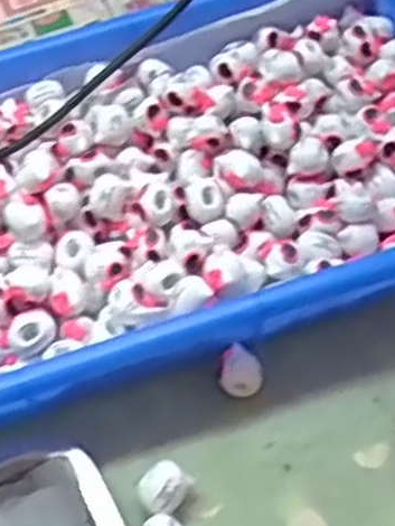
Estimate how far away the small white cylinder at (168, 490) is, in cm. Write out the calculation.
Edges: (181, 468), (144, 509)
Actual size ~ 2.7 cm
Apparent size = sqrt((181 - 144)**2 + (509 - 468)**2) = 55 px
Focal length ~ 860 px
Depth = focal length * actual size / apparent size = 860 * 2.7 / 55 = 42.2 cm
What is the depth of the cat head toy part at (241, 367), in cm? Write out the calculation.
Edges: (238, 343), (238, 398)
Actual size ~ 3.0 cm
Apparent size = 398 - 343 = 55 px
Depth = focal length * actual size / apparent size = 860 * 3.0 / 55 = 46.9 cm
